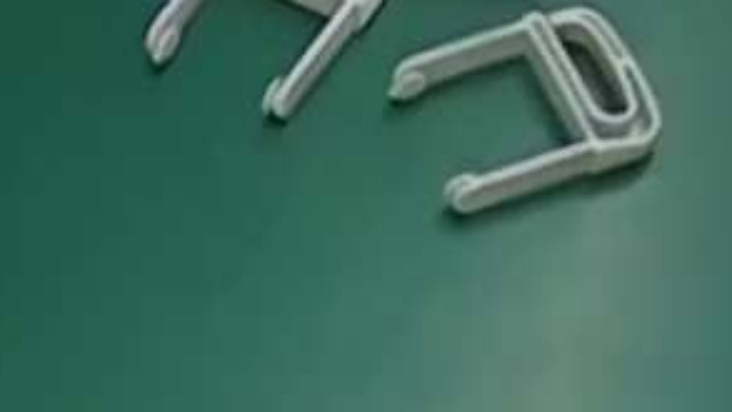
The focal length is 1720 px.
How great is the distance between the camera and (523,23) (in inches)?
14.89

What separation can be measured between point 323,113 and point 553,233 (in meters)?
0.057

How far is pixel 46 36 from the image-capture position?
39.5cm

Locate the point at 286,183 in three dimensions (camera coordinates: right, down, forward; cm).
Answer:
(-1.7, -0.5, 36.3)

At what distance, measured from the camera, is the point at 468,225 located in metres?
0.363

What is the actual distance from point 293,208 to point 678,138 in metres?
0.084

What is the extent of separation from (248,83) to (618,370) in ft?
0.334

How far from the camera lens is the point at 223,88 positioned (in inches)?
14.98

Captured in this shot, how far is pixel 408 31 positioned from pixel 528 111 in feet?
0.108

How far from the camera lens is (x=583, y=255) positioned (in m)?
0.362

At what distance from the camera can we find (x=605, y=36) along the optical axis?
0.378m

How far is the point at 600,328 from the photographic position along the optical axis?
1.160 feet

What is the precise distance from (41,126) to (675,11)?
0.471ft

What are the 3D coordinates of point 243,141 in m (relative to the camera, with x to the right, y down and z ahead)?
(-0.026, -0.014, 0.369)

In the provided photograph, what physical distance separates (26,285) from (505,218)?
0.332 ft

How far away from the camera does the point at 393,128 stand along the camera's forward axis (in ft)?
1.238

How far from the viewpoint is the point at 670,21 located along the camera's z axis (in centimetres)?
38.8

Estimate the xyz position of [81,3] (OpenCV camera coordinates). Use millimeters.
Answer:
(-67, -47, 399)
